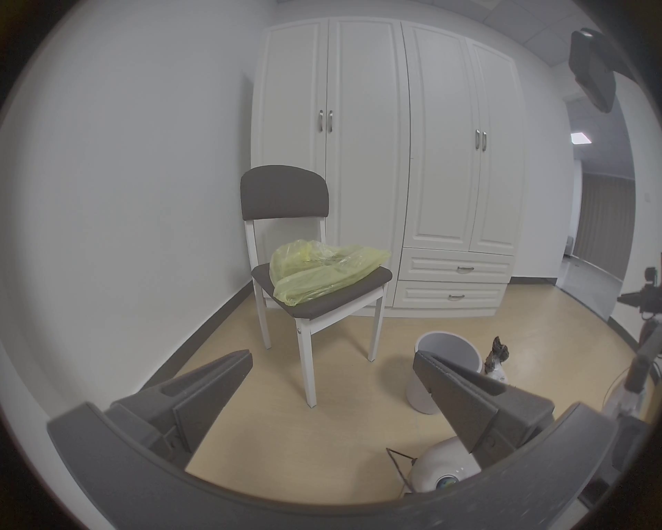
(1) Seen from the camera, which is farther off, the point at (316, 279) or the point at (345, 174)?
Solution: The point at (345, 174)
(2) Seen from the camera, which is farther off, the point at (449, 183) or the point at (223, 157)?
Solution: The point at (223, 157)
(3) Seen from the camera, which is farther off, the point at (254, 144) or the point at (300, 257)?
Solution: The point at (254, 144)
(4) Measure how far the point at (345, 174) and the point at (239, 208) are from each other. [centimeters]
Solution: 76.8 cm
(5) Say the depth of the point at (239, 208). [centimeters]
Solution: 111.4 cm
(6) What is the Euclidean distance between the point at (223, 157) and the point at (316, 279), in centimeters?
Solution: 102.5 cm
